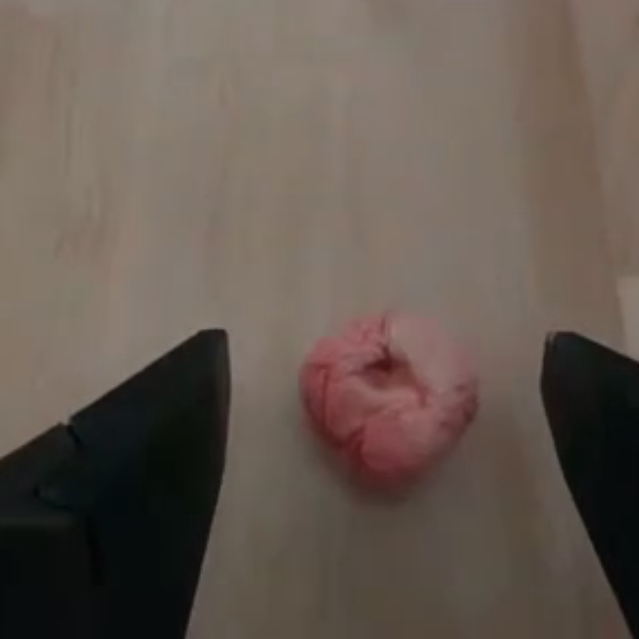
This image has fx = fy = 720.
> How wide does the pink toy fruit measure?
about 2.4 cm
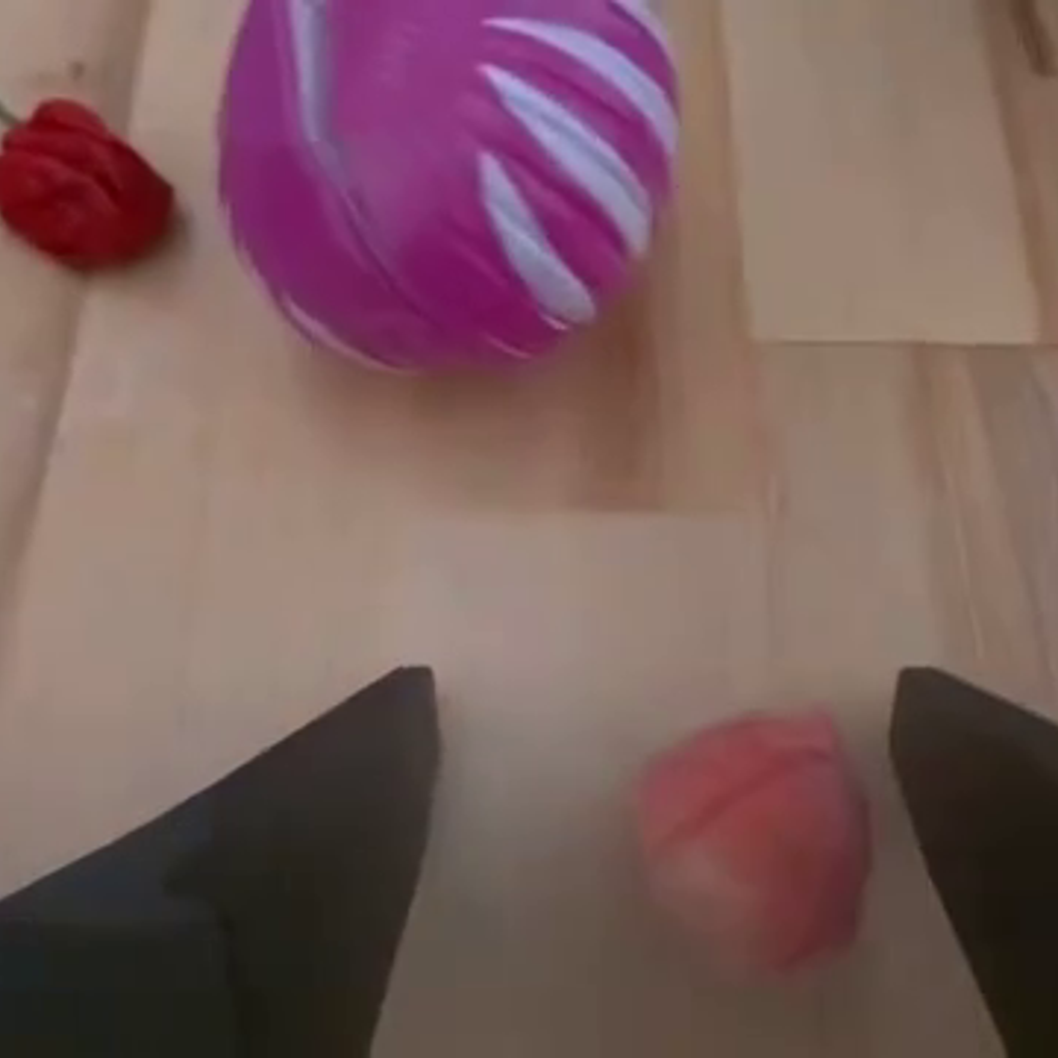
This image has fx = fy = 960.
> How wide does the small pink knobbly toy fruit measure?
about 2.4 cm
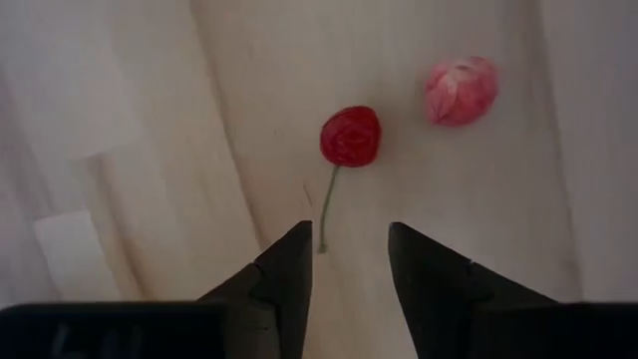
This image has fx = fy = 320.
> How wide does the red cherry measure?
about 2.5 cm
